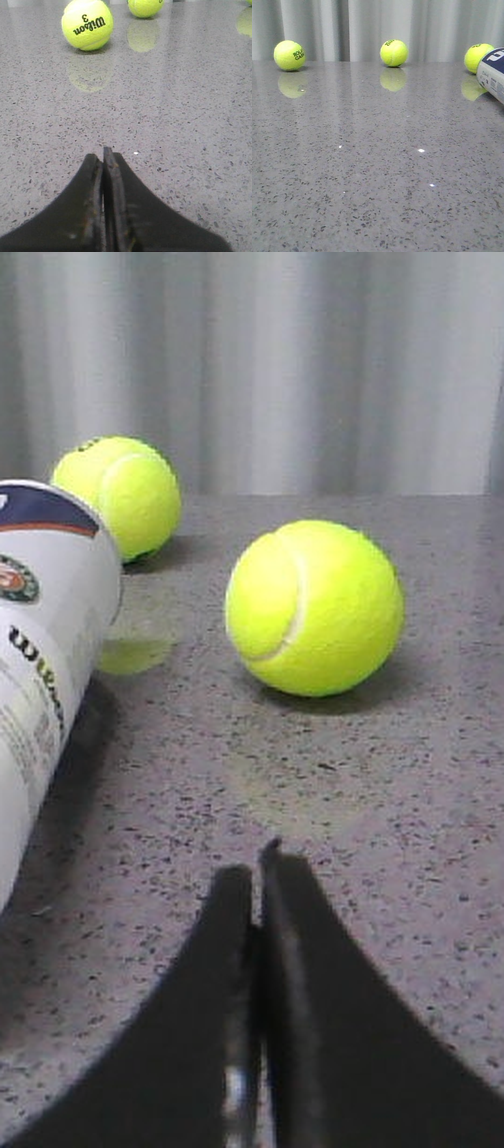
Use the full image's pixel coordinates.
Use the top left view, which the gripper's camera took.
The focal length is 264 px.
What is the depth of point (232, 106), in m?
0.24
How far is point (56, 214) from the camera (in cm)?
7.0
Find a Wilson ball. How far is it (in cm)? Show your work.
Pixel: (87, 22)
Endpoints: (61, 23), (112, 23)
Span in the image = 112 − 61 = 51 px
True span ≈ 6.6 cm
Depth = focal length × true span ÷ span in the image = 264 × 6.6 ÷ 51 = 34.2 cm
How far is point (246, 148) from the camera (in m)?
0.20
